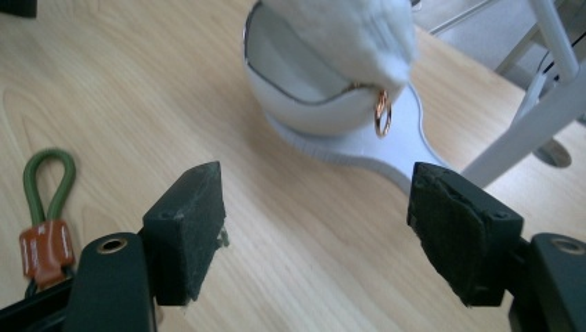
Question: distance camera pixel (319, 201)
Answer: 9.7 in

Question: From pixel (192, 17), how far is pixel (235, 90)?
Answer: 5.4 in

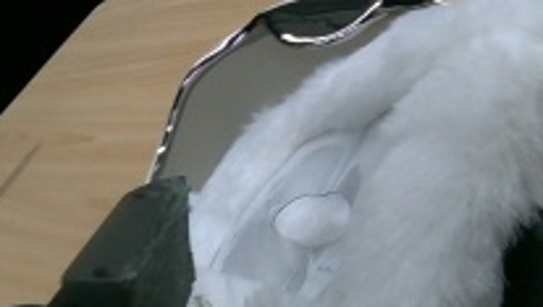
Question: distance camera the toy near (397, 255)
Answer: 3.3 in

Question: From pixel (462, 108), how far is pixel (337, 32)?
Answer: 4.0 in

